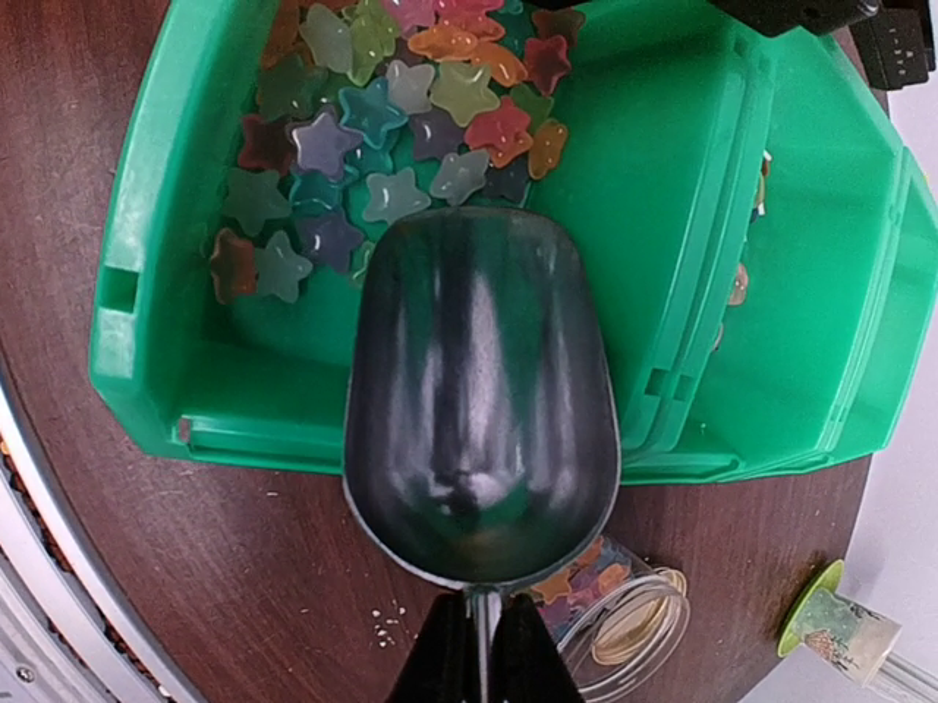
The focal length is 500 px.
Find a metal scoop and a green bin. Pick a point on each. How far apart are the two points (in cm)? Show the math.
Metal scoop: pixel (477, 396), depth ~ 9.7 cm
Green bin: pixel (147, 293), depth ~ 6.6 cm
Offset in the image plane ~ 5.5 cm
Depth offset = 9.7 - 6.6 = 3.1 cm
Total distance = sqrt(offset in the image plane**2 + depth offset**2) = sqrt(5.5**2 + 3.1**2) = 6.3 cm
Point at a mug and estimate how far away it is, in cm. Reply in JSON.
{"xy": [847, 633], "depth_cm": 41.7}
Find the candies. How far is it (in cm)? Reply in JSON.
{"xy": [396, 132], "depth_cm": 15.0}
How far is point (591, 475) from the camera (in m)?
0.097
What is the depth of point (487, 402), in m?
0.097
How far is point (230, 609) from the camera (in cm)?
18.1
